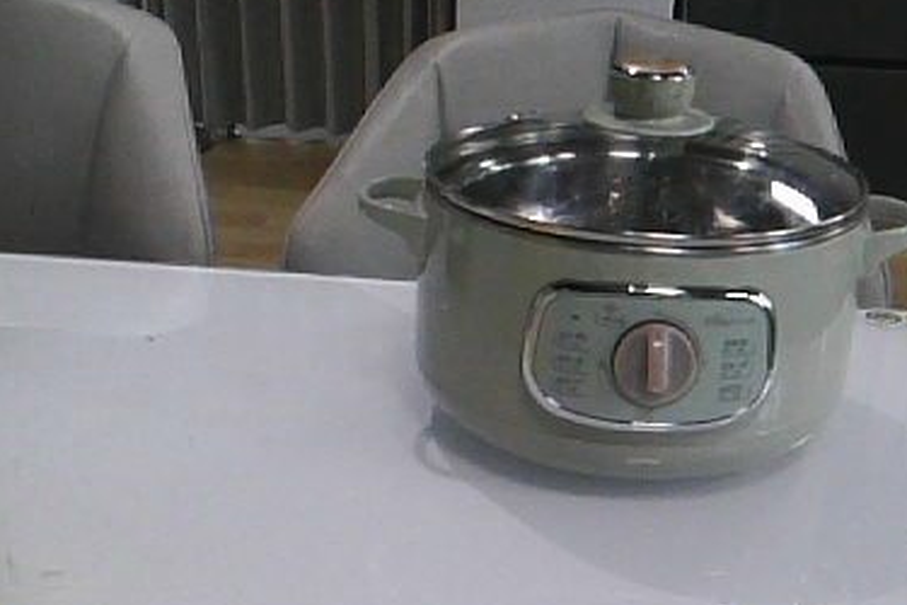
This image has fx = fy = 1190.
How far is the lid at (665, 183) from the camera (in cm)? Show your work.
Real size ~ 23.2 cm
Opposite edges: (426, 178), (864, 188)
Size in the image = sqrt((864 - 426)**2 + (188 - 178)**2) = 438 px
Distance = focal length * real size / size in the image = 1190 * 23.2 / 438 = 63.0 cm
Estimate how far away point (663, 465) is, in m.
0.59
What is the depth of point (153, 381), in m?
0.71
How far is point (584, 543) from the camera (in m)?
0.58
